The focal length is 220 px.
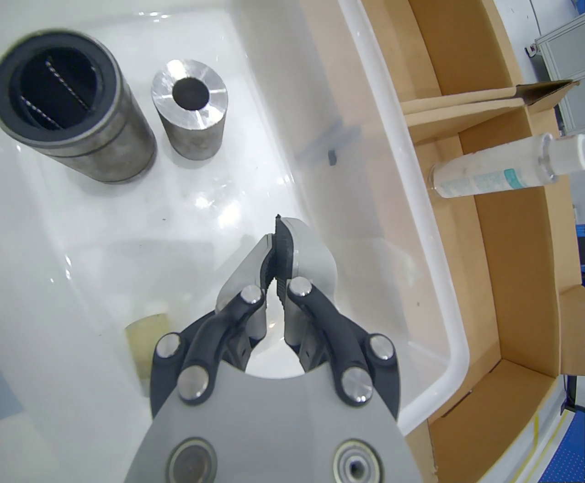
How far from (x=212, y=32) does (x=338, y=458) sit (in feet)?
0.80

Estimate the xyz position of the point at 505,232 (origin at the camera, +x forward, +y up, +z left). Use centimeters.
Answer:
(23.2, 0.1, -25.9)

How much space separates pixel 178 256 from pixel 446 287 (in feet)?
0.54

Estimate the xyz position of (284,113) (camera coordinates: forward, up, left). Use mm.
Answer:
(168, 93, -2)

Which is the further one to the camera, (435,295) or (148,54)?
(148,54)

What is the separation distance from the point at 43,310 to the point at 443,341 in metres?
0.24

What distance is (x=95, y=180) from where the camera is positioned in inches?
5.54

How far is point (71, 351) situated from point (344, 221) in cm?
19.9

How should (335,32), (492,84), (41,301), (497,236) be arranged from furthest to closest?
(497,236) → (492,84) → (41,301) → (335,32)

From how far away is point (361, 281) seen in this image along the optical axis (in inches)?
6.03

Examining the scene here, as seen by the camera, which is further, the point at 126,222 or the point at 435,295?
the point at 126,222

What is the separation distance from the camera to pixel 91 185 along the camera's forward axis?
0.14 meters

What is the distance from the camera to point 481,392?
0.24 m

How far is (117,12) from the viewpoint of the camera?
134 millimetres

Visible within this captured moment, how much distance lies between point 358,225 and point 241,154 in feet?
0.34

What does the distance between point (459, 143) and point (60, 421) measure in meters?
0.44

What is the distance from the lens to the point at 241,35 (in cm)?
16.7

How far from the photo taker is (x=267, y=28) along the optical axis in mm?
150

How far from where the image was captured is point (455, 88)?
9.07 inches

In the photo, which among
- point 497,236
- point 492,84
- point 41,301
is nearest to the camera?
point 41,301

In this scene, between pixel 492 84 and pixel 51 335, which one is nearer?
pixel 51 335

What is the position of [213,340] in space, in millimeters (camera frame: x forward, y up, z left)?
(69, -34, 22)

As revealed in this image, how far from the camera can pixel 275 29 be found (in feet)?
0.47
